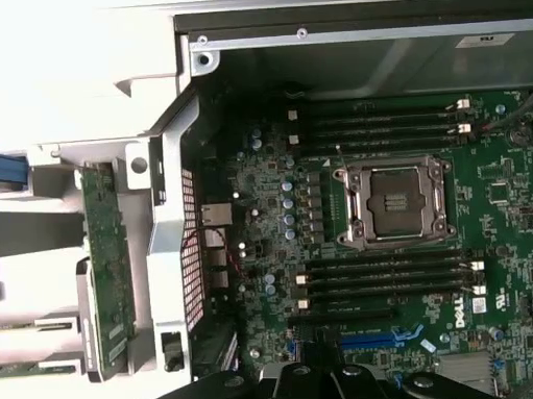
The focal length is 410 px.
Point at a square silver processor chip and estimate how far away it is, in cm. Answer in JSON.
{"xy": [394, 196], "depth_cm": 35.3}
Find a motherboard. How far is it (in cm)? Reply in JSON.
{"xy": [390, 229], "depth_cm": 35.3}
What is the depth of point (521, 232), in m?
0.36
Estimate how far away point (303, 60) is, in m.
0.27
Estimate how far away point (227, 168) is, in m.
0.35
